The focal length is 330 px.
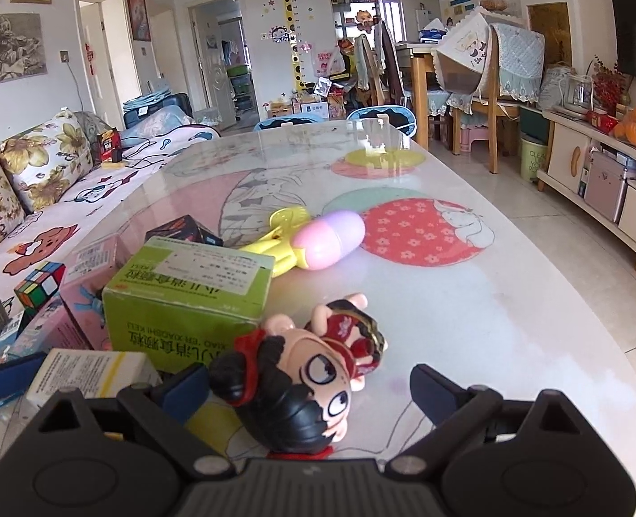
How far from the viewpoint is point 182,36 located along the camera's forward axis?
3.008 meters

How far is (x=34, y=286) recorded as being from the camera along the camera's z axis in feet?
0.671

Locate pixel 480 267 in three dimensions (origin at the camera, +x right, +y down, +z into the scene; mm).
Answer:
(122, 5, 231)

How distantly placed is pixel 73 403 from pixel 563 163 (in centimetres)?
160.2

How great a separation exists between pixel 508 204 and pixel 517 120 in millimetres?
643

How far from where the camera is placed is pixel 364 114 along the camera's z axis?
924mm

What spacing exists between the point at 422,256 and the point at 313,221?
0.088 m

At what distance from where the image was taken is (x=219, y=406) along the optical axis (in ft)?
0.506

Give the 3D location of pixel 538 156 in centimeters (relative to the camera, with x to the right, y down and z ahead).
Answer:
(108.3, -52.9, 134.2)

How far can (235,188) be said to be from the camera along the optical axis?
0.452 m

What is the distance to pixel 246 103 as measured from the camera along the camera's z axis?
447.2 cm

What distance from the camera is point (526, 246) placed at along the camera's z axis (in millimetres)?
250

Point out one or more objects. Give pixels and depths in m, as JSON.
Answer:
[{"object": "counter", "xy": [470, 316], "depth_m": 0.189}, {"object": "green box", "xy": [188, 307], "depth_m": 0.135}]

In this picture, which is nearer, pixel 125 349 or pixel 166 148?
pixel 125 349

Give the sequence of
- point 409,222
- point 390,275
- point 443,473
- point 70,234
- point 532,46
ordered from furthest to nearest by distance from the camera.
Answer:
1. point 532,46
2. point 70,234
3. point 409,222
4. point 390,275
5. point 443,473

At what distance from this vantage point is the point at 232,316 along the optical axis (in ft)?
0.452

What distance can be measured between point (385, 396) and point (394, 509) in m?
0.114

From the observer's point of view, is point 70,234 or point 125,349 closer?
point 125,349
